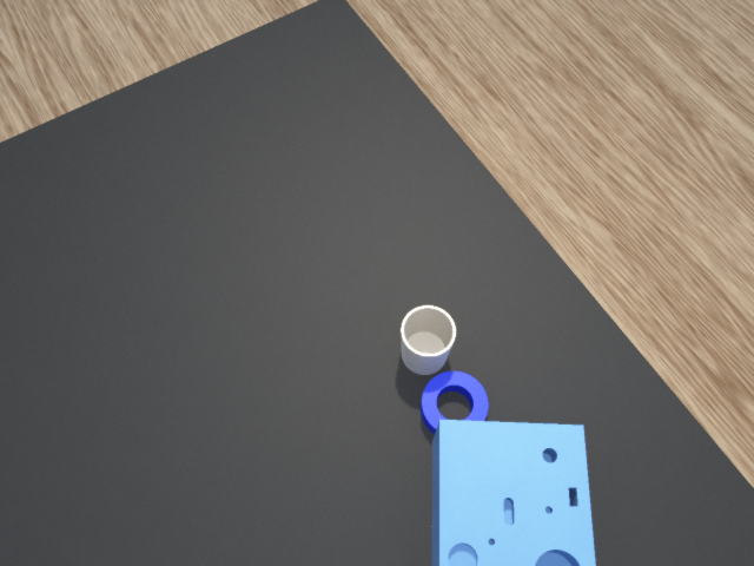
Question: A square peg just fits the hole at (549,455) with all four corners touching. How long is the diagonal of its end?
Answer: 1.1cm.

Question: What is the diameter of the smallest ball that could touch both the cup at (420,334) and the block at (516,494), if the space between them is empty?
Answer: 5.7cm.

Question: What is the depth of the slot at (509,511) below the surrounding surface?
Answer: 0.9cm.

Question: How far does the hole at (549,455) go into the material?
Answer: 1.8cm.

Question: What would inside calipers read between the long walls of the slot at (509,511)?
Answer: 0.7cm.

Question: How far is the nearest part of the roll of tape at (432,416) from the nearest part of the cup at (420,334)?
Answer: 0.7cm.

